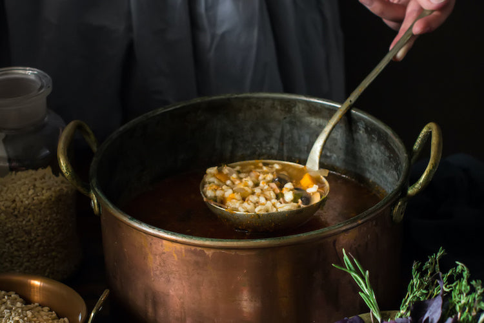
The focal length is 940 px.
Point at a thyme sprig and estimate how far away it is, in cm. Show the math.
Pixel: (424, 283)
Opposite edges: (399, 316), (444, 250)
Size in pixels = sqrt((444 - 399)^2 + (316 - 250)^2) = 80 px
Real size ≈ 5.8 cm
Distance from the camera = focal length * real size / size in pixels = 940 * 5.8 / 80 = 68.2 cm
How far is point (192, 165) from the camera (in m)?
0.90
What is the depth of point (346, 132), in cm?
85.7
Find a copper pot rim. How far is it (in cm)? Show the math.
Pixel: (249, 242)
Opposite edges: (91, 188), (406, 183)
Size in pixels = sqrt((406 - 91)^2 + (188 - 183)^2) = 315 px
Real size ≈ 22.6 cm
Distance from the camera = focal length * real size / size in pixels = 940 * 22.6 / 315 = 67.4 cm
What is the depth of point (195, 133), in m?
0.88
